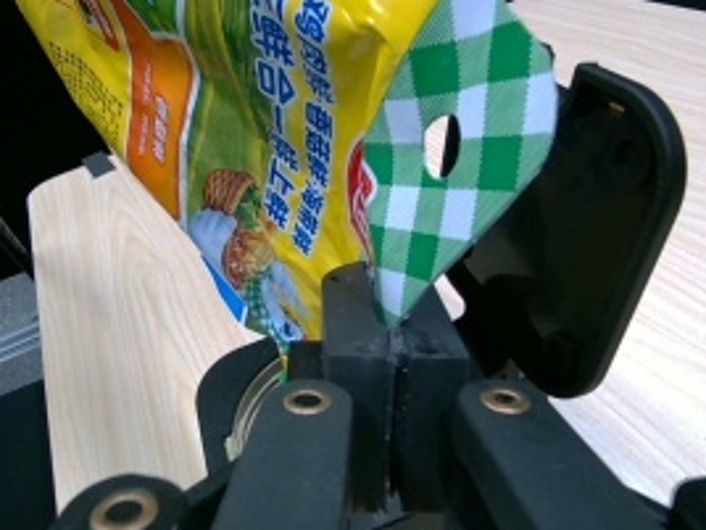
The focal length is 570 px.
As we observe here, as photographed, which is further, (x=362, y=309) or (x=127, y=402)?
(x=127, y=402)

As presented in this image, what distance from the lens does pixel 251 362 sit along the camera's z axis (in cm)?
17.6

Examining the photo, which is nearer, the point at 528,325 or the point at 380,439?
the point at 380,439

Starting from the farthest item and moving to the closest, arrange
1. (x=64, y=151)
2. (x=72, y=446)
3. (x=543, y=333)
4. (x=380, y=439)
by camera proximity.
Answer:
(x=64, y=151), (x=72, y=446), (x=543, y=333), (x=380, y=439)

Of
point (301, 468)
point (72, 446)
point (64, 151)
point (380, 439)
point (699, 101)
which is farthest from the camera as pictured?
point (64, 151)

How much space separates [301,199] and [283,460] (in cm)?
6.2

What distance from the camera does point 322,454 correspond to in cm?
6.2

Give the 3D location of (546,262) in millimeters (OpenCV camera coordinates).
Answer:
(44, -1, 133)

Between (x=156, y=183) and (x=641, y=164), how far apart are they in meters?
0.12

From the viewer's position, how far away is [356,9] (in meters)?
0.07

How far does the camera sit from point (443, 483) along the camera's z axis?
8.1cm

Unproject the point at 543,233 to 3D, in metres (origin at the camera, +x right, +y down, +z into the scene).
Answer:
(0.043, -0.007, 0.133)

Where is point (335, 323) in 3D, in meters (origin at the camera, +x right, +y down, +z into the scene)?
(-0.003, 0.009, 0.088)

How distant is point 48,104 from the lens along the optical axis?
1.14m

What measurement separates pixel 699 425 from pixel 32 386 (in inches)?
17.24

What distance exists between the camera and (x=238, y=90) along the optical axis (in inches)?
4.42

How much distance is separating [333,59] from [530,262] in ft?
0.26

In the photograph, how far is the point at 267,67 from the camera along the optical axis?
9.3 centimetres

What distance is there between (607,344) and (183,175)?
113 millimetres

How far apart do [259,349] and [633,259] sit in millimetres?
112

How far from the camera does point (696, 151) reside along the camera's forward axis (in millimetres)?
366

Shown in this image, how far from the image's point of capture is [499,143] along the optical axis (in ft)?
0.24

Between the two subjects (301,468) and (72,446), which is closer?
(301,468)
